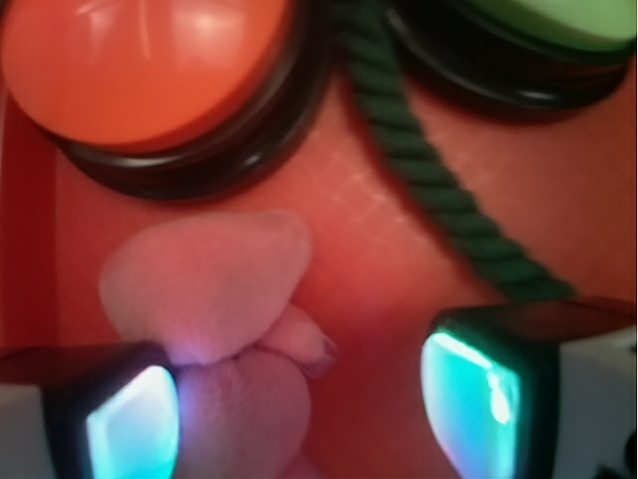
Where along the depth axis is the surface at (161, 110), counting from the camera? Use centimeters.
Its depth is about 6.3 cm.

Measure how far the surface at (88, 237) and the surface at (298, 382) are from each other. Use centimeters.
My estimate is 7.6 cm.

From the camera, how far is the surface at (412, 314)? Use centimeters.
Close to 8.9 cm.

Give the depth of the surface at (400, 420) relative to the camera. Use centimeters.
The surface at (400, 420) sits about 9.0 cm away.

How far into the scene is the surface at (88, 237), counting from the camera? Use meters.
The surface at (88, 237) sits about 0.096 m away.

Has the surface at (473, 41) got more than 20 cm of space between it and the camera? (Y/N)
N

